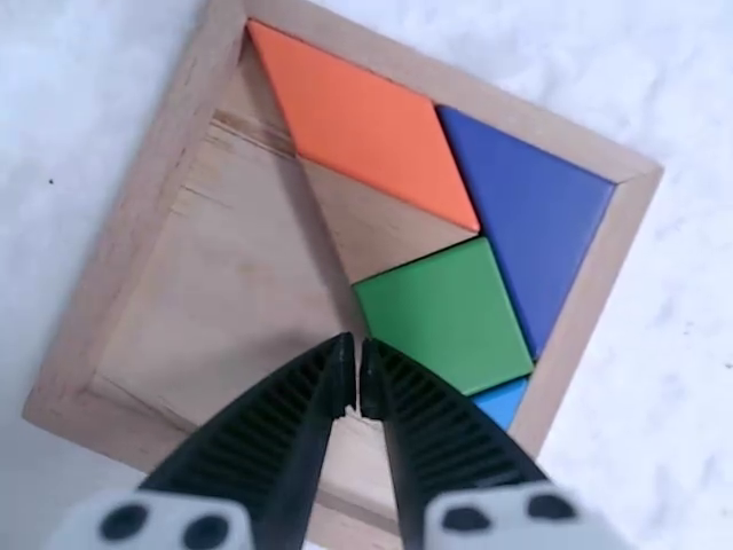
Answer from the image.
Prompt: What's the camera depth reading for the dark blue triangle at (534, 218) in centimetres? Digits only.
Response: 12.8

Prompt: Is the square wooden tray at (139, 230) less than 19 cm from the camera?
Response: Yes.

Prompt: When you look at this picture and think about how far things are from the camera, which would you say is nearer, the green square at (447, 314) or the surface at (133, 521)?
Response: surface at (133, 521)

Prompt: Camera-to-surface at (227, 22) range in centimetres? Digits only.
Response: 12.8

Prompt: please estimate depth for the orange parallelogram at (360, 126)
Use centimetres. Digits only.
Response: 12.7

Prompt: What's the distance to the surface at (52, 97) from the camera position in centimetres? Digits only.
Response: 13.4

